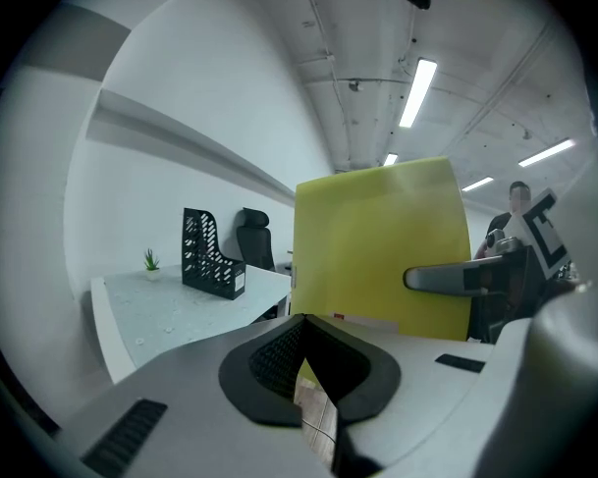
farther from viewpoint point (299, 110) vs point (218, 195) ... Point (299, 110).
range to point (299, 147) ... 1.75 m.
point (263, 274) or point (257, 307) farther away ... Point (263, 274).
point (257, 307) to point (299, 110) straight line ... 2.19 m.
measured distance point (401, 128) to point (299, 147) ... 2.33 m.
